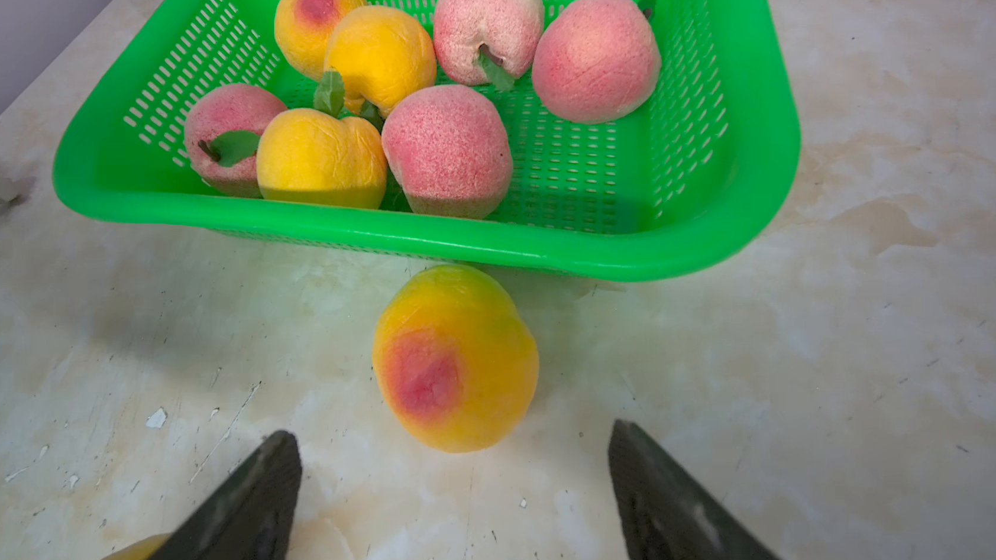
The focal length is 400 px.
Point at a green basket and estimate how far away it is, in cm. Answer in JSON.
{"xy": [637, 197], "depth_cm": 24.7}
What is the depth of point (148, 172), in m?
0.267
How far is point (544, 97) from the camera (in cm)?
26.1
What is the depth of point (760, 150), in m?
0.148
